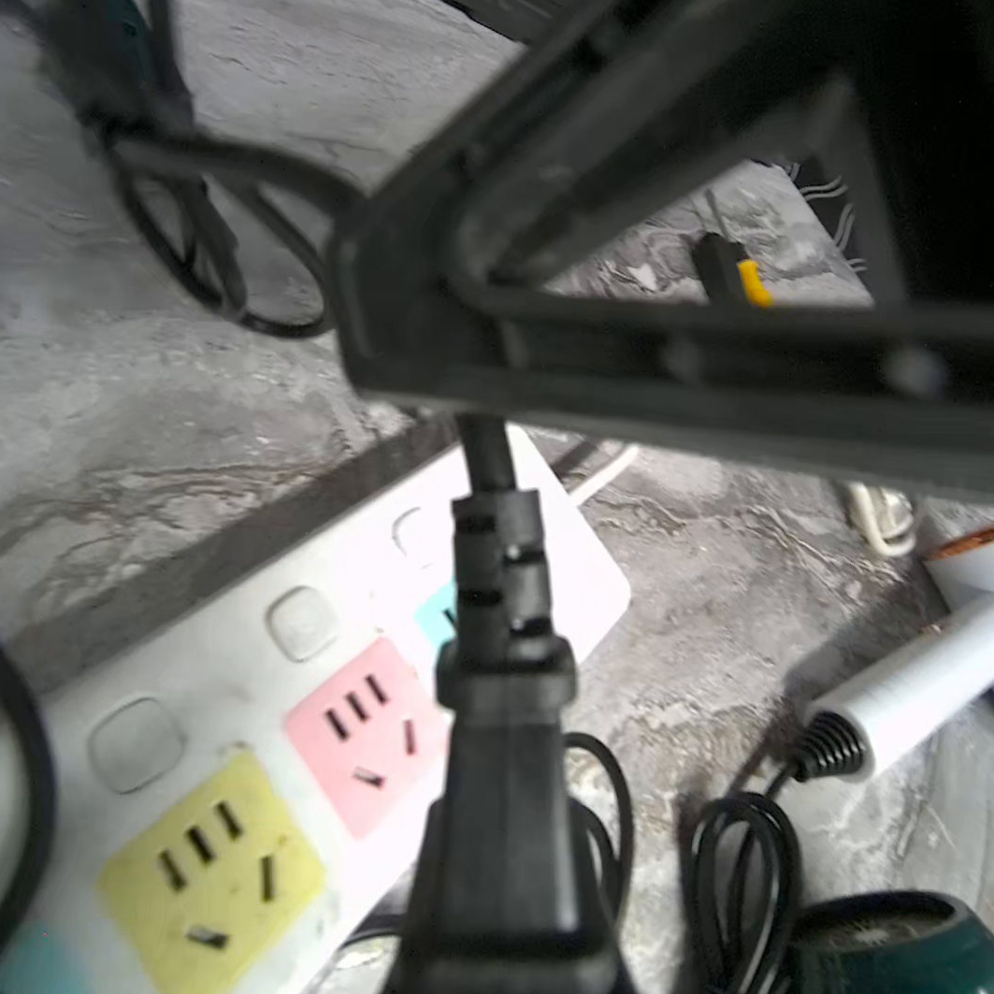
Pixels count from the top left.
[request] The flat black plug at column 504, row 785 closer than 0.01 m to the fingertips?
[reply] no
